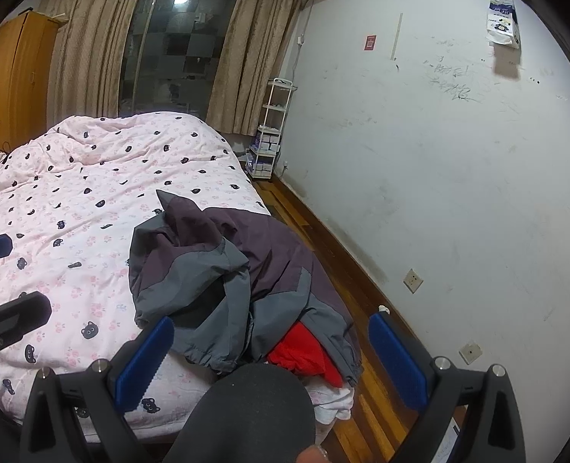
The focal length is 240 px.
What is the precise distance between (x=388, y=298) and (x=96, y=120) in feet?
5.511

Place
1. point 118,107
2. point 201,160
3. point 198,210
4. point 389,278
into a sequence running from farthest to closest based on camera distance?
point 118,107
point 389,278
point 201,160
point 198,210

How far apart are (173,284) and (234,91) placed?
217.2cm

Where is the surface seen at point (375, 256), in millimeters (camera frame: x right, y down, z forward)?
(495, 132, 1206)

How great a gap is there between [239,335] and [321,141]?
1572 mm

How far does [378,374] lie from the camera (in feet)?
2.879

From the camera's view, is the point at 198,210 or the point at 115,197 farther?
the point at 115,197

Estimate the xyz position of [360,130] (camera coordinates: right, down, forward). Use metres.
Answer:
(0.453, -0.600, 1.244)

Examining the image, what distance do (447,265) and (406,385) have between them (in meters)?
0.988

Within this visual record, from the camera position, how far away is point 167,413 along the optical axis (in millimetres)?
257

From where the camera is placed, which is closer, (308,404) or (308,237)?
(308,404)

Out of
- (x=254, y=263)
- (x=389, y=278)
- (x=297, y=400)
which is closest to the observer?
(x=297, y=400)

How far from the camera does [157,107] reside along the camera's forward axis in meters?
1.775

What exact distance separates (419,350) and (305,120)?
1.959 m

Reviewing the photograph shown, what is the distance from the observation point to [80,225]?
0.414m

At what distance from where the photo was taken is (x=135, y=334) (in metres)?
0.277

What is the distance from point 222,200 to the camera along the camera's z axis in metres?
0.665

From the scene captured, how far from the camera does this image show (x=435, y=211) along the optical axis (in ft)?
2.845

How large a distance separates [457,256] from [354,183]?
2.439 ft

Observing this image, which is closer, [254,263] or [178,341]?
[178,341]

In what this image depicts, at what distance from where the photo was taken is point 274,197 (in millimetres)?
2047

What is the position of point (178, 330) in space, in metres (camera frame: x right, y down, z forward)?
(-0.138, 0.128, 0.262)

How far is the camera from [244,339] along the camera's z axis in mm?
289
